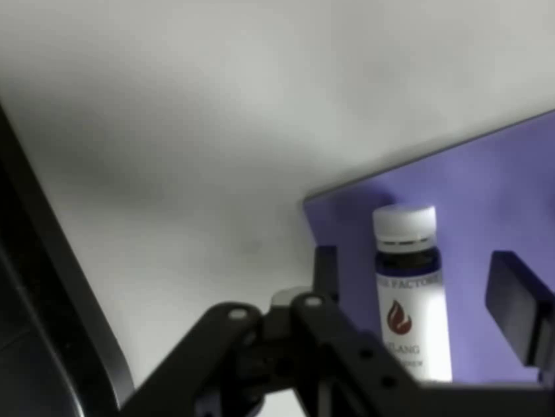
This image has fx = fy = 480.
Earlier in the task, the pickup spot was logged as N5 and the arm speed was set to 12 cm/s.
Query: What's the range from the camera to the small bottle located at [414, 323] (centimeters)? Leave out the unit.
Result: 15.4
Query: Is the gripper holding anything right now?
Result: No, its jaws are open and it doesn't appear to be holding anything.
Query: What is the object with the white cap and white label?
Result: A small bottle
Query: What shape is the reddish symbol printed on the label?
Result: The symbol is shaped like a flame.
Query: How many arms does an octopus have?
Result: An octopus has eight arms.
Query: i need the depth for the surface at [392, 304]
In centimeters, please. Leave out the unit.
Result: 15.6
Query: I want to know how far the surface at [176, 22] is from the camera. In centimeters, please. Leave out the unit.
Result: 17.3
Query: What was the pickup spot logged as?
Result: The pickup spot was logged as N5.
